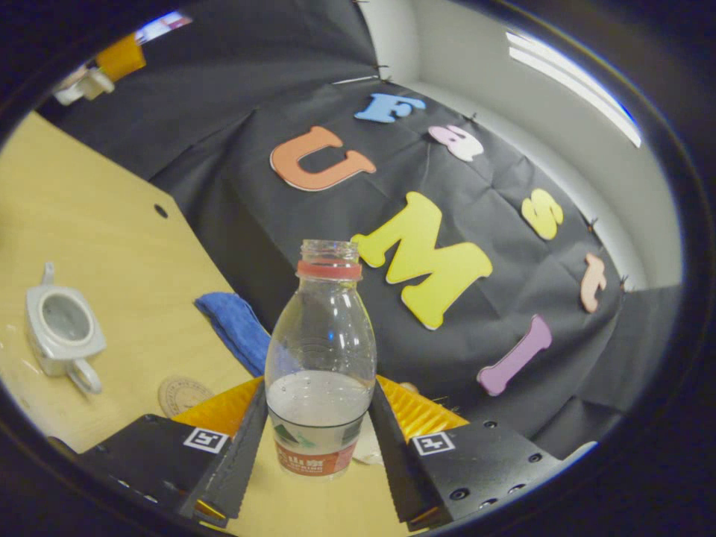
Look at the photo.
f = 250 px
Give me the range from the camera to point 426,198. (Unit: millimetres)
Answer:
774 mm
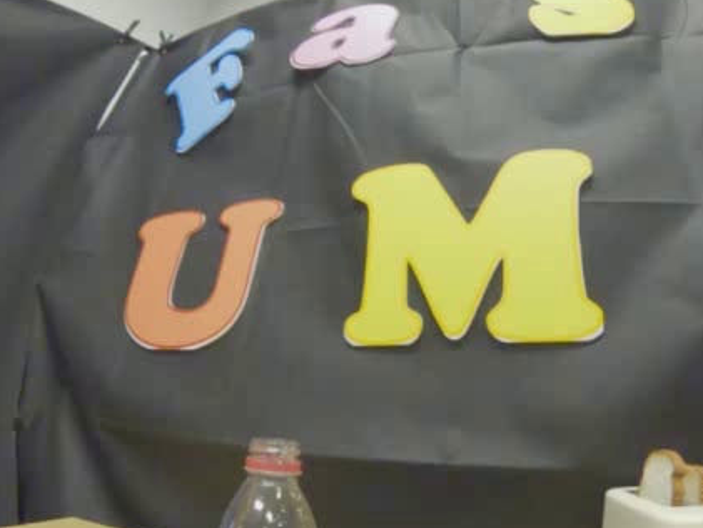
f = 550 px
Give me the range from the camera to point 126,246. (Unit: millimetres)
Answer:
1195 mm
